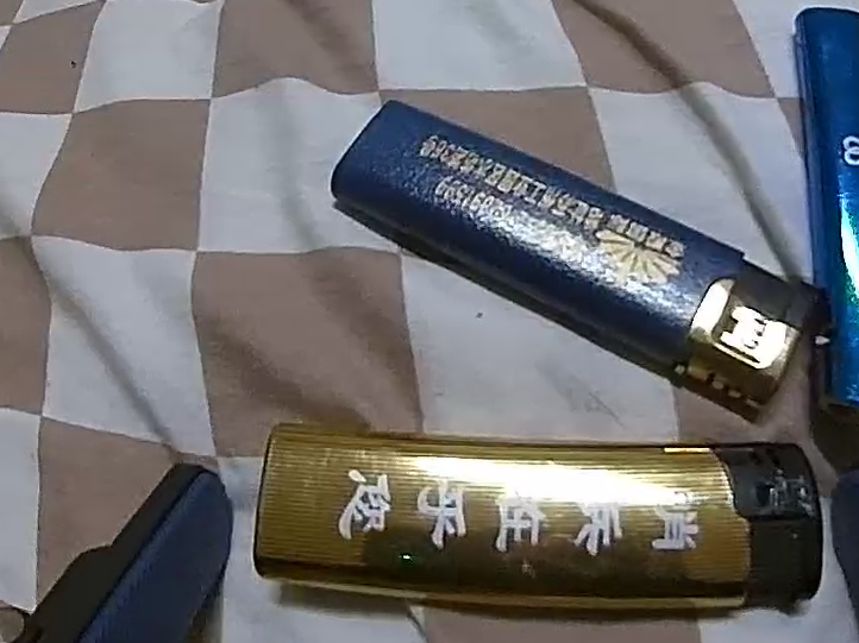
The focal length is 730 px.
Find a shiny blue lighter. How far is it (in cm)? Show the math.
Pixel: (673, 300)
Edge pixels: (541, 311), (599, 188)
Apparent size = sqrt((599 - 541)^2 + (311 - 188)^2) = 136 px
Actual size ≈ 2.1 cm
Depth = focal length * actual size / apparent size = 730 * 2.1 / 136 = 11.3 cm
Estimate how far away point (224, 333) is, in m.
0.115
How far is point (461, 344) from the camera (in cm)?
11.0
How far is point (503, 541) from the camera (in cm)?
9.0
